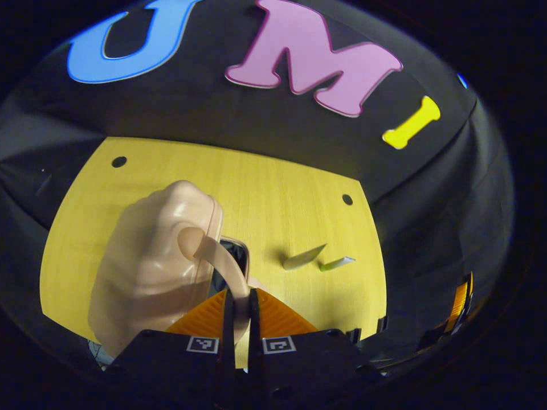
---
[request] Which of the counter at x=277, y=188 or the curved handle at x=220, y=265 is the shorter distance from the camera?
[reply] The curved handle
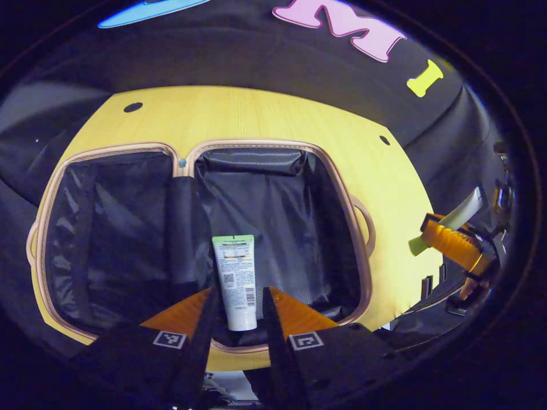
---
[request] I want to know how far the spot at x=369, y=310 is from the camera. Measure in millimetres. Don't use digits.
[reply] Two hundred seventy-six millimetres
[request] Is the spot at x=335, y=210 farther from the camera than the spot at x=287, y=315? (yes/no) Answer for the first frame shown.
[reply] Yes
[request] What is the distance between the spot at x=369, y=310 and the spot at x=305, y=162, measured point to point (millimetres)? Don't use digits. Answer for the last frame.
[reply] Three hundred fifty-seven millimetres
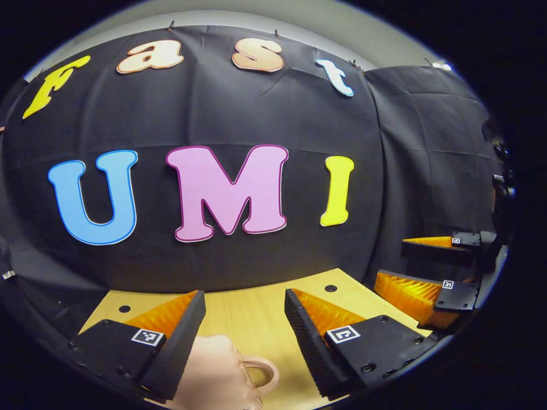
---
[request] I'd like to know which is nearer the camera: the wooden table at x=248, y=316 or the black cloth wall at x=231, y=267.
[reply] The wooden table
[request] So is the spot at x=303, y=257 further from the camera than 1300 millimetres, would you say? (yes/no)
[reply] No
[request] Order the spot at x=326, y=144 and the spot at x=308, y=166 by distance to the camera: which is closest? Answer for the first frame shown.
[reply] The spot at x=326, y=144
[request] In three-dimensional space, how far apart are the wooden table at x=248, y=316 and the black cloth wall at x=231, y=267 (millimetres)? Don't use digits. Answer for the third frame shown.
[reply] Two hundred thirteen millimetres
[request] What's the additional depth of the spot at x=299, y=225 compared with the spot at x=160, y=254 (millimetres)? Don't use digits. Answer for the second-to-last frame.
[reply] Ninety-five millimetres
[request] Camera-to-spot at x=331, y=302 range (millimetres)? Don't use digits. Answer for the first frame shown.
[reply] Four hundred fifty-seven millimetres
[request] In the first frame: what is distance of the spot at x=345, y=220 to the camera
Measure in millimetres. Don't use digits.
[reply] Six hundred forty-five millimetres
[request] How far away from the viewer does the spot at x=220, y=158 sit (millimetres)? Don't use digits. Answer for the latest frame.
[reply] Five hundred five millimetres
